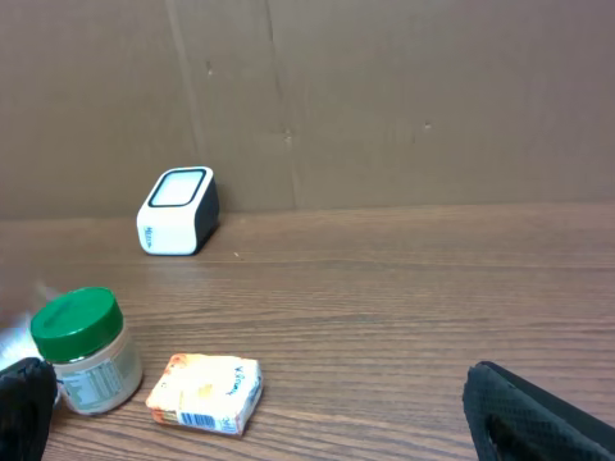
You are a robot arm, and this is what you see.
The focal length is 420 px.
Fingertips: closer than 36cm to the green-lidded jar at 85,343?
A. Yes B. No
A.
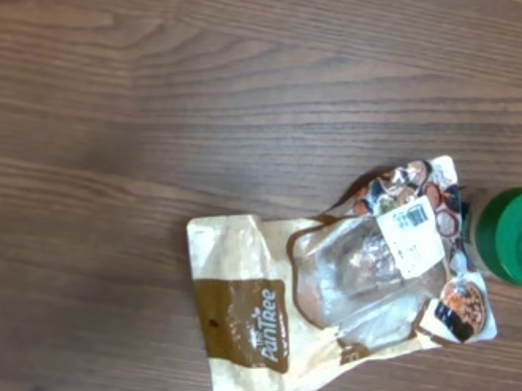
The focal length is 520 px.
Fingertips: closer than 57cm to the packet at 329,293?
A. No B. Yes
B.
